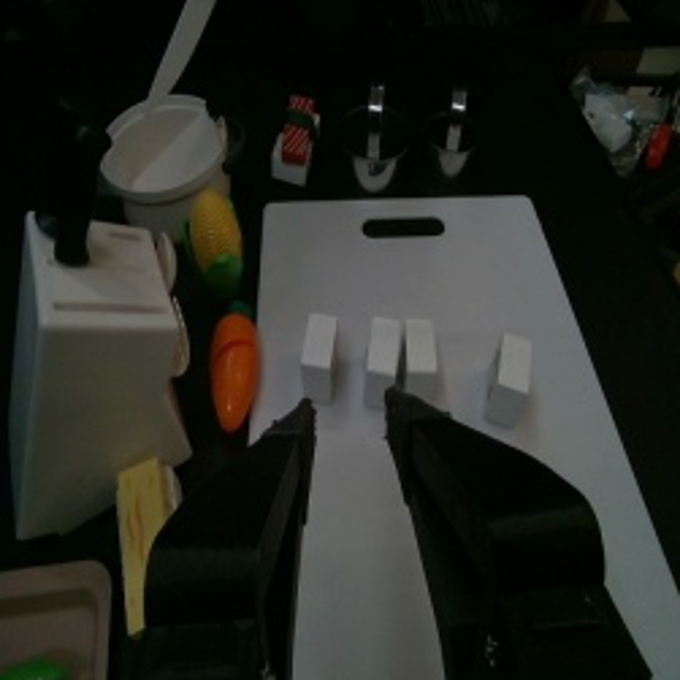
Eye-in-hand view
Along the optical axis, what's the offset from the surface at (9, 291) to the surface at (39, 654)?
I'd say -15.0 cm.

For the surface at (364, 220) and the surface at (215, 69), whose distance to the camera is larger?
The more distant is the surface at (215, 69).

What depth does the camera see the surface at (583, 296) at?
Depth: 42.3 cm.

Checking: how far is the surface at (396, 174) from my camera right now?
50.6 cm or so.

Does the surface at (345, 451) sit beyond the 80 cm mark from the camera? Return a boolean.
false

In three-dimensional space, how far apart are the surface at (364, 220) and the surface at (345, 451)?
Just about 21.0 cm.

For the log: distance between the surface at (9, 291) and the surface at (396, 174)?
Around 42.4 cm, point to point.

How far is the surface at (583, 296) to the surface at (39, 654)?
Roughly 50.3 cm.

